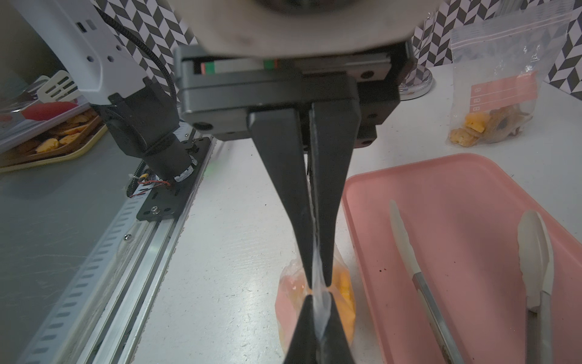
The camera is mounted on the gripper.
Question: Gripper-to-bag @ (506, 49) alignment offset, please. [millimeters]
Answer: Right 282mm, up 124mm.

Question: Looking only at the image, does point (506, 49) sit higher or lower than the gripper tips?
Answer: Higher.

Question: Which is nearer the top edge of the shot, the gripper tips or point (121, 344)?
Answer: The gripper tips.

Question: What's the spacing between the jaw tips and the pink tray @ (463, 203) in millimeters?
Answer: 275mm.

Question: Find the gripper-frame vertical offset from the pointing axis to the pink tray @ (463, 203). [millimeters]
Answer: Down 49mm.

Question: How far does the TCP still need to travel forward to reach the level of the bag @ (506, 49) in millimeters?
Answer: 280mm.

